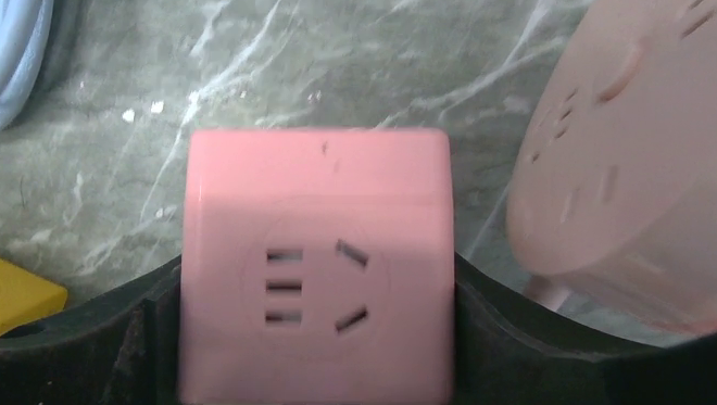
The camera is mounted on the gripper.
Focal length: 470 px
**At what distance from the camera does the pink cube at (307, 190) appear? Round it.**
4 in.

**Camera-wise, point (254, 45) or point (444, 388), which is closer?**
Point (444, 388).

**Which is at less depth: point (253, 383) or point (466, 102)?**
Point (253, 383).

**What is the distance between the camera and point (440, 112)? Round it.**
6 in.

